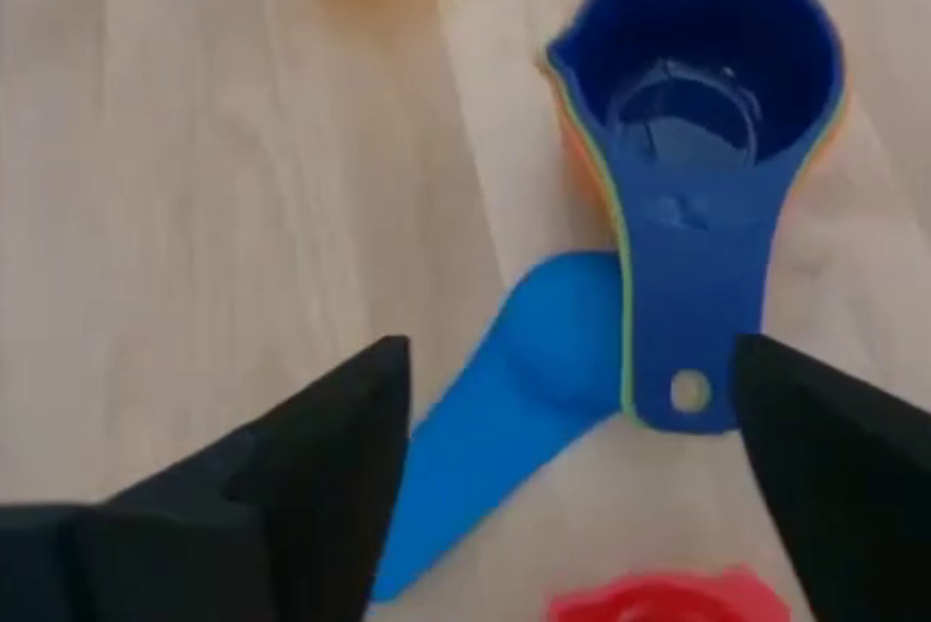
<question>Which direction must the dark blue measuring cup near [698, 55] be moved, horizontally, to be centred in the photograph?
A. right
B. left</question>
<answer>B.</answer>
<question>Which vertical direction in the image takes the gripper toward the dark blue measuring cup near [698, 55], down or up?
A. up
B. down</question>
<answer>A.</answer>
